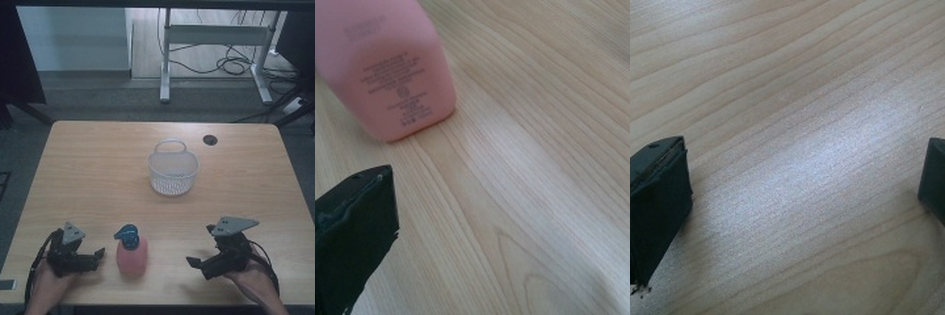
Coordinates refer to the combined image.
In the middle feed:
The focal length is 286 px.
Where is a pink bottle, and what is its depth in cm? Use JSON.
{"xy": [381, 64], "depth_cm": 15.7}
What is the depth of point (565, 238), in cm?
16.0
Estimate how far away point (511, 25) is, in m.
0.277
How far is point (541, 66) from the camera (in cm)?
24.1
